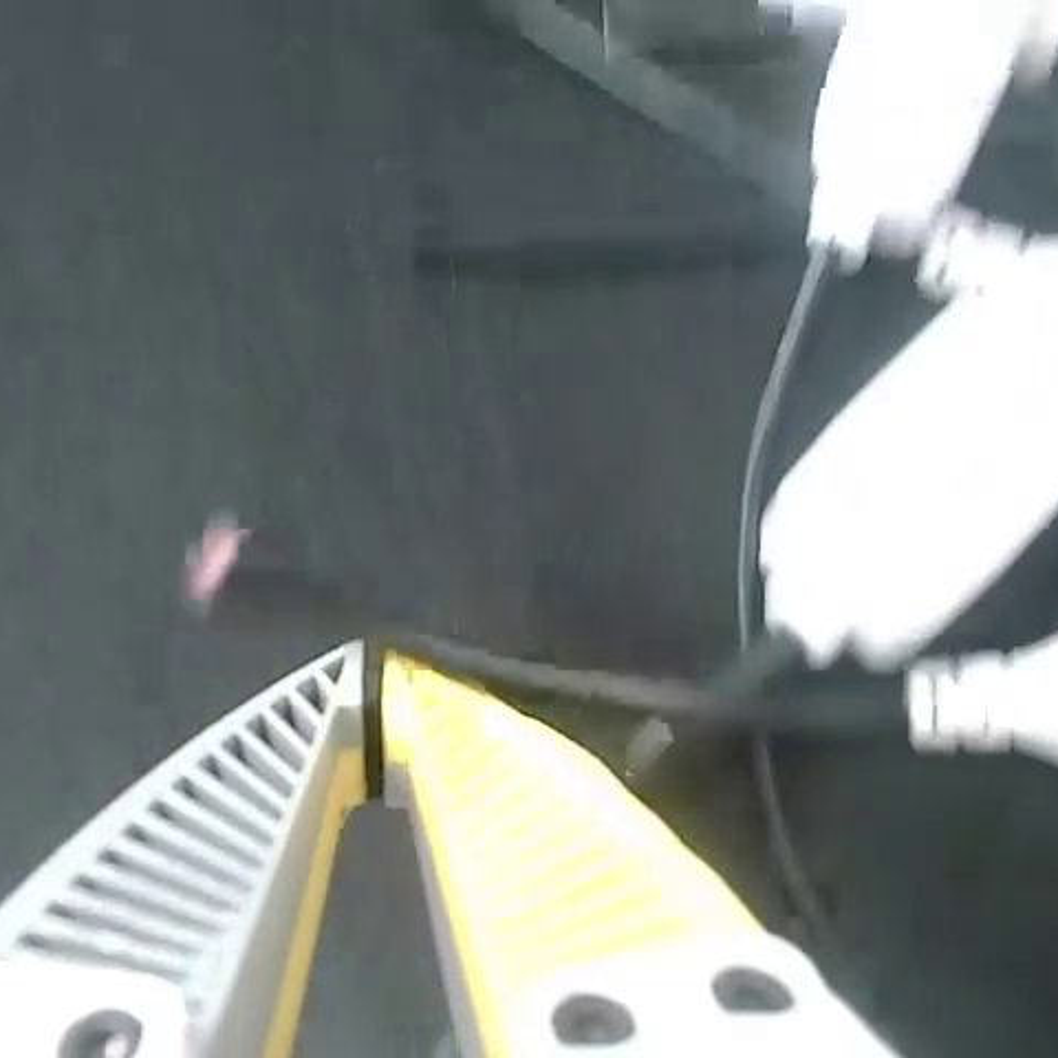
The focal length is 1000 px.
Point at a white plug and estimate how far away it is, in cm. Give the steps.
Pixel: (946, 463)
Endpoints: (884, 368), (1044, 526)
Span in the image = √((1044 - 884)² + (526 - 368)²) = 225 px
Physical span ≈ 3.6 cm
Distance from the camera = focal length × physical span / span in the image = 1000 × 3.6 / 225 = 16.0 cm
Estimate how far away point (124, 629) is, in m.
0.18
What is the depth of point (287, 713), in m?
0.12
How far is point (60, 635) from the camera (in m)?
0.18
